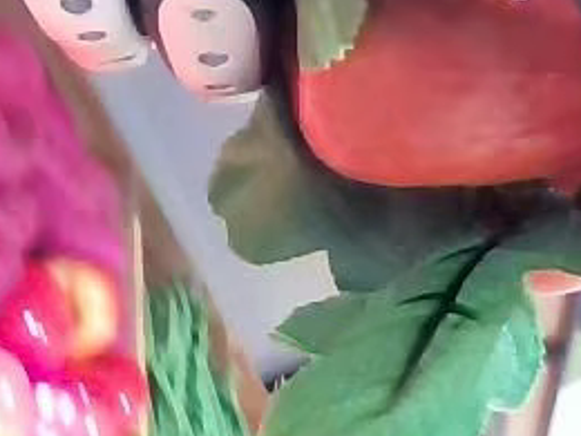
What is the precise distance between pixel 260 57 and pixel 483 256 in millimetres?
54

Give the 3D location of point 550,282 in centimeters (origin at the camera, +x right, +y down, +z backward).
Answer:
(4.8, 1.2, -12.2)

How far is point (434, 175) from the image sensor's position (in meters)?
0.117

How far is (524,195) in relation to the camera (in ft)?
0.394

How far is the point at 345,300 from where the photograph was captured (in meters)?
0.132

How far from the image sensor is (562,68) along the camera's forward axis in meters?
0.095

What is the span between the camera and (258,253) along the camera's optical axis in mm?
173

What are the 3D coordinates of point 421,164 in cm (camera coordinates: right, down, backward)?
(2.3, -0.9, -11.5)

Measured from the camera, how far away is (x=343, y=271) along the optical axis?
0.163m

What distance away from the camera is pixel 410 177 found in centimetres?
12.1

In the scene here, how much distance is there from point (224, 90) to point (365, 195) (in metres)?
0.043

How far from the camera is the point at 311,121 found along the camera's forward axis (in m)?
0.111

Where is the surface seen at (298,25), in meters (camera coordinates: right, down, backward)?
(0.001, -0.028, -0.096)

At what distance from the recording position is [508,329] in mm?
116

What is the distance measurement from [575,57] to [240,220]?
0.098 metres
